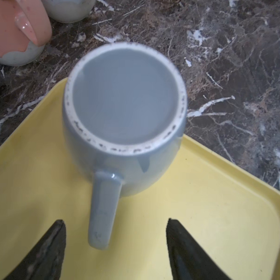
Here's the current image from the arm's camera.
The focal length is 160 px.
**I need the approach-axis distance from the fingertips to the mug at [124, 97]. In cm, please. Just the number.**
0.8

